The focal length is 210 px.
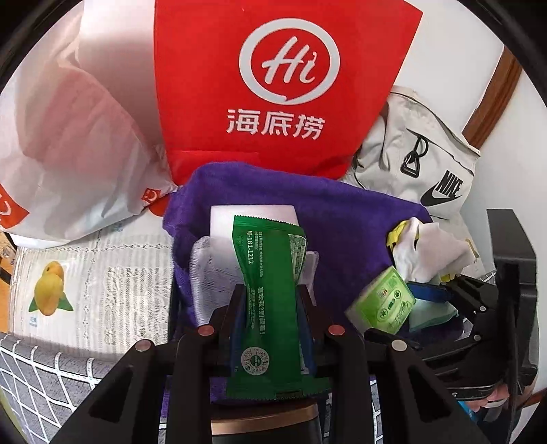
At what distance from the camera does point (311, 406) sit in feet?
0.311

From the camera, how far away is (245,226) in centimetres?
14.8

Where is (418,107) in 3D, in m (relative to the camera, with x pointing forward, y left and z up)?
(0.193, -0.204, 0.179)

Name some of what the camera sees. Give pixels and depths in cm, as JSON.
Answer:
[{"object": "long dark green wrapper", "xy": [270, 294], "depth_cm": 11.7}, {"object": "purple towel", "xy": [342, 219], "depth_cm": 24.8}, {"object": "light green tissue pack", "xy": [385, 304], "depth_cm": 17.4}, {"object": "red bag", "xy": [284, 85], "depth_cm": 14.7}, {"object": "grey bag", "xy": [421, 154], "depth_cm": 22.7}]

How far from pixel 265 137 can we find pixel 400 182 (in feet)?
0.656

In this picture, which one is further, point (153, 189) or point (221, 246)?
point (153, 189)

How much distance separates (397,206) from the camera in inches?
10.13

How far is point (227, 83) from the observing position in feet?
0.452

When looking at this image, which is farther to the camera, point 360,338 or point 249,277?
point 249,277

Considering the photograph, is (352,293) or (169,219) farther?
(352,293)

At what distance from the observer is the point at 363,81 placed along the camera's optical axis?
144mm

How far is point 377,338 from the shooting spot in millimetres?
140

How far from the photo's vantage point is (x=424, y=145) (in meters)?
0.220

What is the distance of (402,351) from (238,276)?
0.392 ft

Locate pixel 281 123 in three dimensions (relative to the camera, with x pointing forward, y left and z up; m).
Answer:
(0.182, -0.012, 0.110)

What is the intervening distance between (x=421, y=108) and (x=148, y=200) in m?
0.371

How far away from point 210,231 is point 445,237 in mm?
258

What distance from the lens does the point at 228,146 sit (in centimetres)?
19.9
